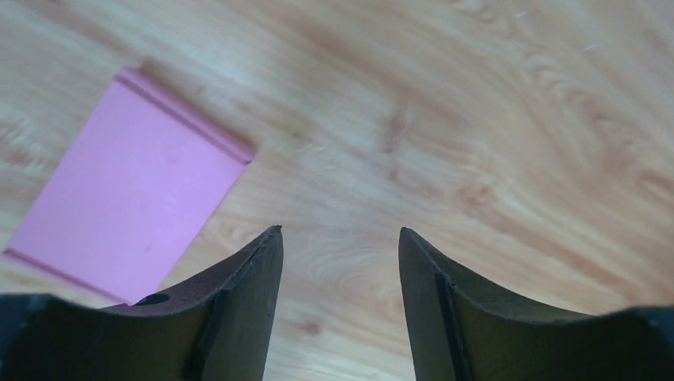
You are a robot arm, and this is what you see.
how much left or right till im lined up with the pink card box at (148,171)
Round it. Approximately 4 inches to the left.
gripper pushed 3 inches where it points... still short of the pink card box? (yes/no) no
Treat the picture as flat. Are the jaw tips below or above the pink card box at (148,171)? In the picture, the jaw tips are below the pink card box at (148,171).
